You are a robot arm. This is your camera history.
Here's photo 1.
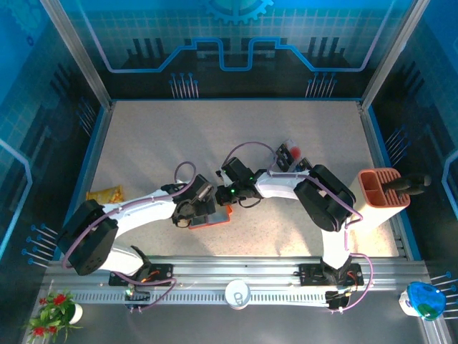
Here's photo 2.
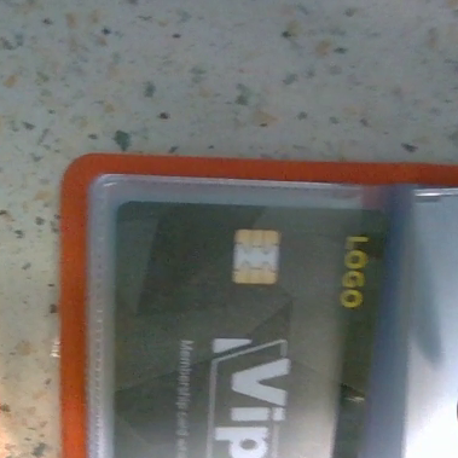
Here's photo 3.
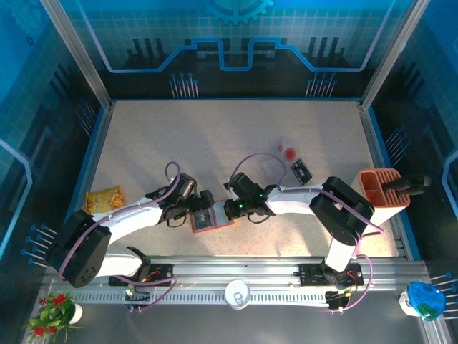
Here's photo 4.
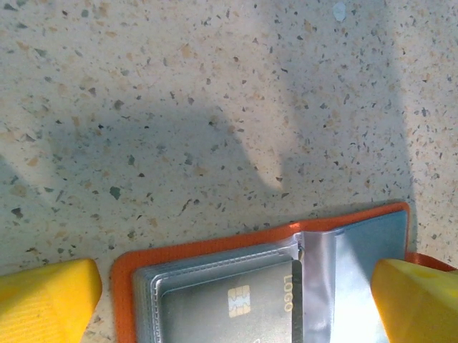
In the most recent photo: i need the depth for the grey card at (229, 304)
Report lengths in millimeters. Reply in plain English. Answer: It's 99mm away.
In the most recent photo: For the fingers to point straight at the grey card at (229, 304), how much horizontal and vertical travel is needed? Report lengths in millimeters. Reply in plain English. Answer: Roughly 1mm left and 15mm down.
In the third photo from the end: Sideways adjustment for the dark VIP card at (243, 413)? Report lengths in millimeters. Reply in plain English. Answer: It's 4mm right.
